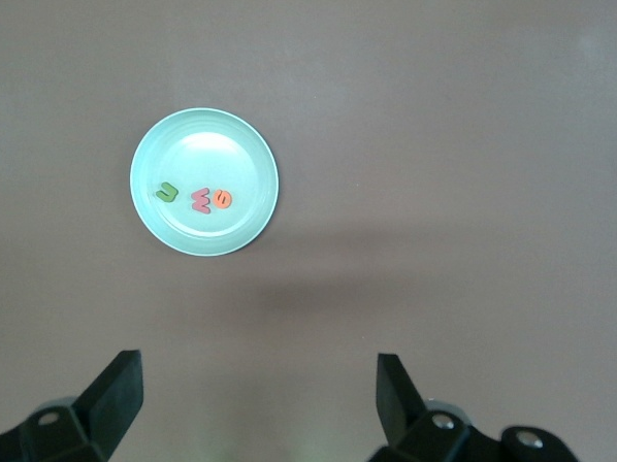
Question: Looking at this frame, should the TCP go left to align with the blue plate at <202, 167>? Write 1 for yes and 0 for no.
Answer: 1

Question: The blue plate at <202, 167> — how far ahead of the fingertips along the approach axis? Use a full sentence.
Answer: The gripper's remaining advance to be level with the blue plate at <202, 167> is 40 cm.

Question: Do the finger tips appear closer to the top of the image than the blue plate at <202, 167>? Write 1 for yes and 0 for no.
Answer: 0.

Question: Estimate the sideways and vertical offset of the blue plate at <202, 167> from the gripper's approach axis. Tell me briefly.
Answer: You'd move 10 cm left and 8 cm up.

